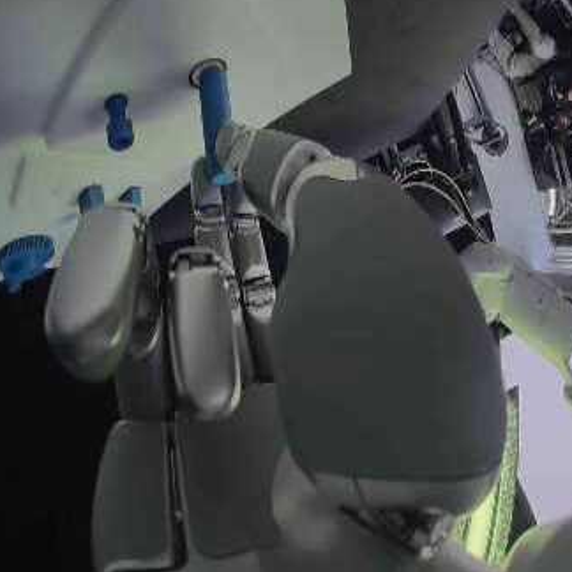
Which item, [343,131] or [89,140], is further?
[343,131]

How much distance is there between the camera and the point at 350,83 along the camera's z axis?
0.630 feet

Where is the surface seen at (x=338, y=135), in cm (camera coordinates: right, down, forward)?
(7.8, -18.0, 32.1)

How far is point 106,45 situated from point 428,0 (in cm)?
20.7

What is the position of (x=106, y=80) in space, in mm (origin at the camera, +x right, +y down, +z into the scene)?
(-84, -71, 74)

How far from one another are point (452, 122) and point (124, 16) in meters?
0.670

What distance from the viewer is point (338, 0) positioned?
0.303 feet

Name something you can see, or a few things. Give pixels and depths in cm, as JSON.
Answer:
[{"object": "slim blue cylindrical peg", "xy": [212, 119], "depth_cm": 9.8}, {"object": "short blue peg", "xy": [119, 119], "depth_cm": 8.7}]

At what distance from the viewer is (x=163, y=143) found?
148mm

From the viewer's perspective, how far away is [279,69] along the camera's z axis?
0.438 feet

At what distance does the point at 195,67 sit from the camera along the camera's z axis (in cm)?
9.7

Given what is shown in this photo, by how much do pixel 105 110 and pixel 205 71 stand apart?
0.056 m

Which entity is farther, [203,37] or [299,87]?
[299,87]

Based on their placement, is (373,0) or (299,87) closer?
(373,0)

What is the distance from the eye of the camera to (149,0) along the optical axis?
0.176 ft

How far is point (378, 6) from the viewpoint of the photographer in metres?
0.104

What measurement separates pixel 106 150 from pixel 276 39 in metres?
0.120

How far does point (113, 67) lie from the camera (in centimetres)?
7.1
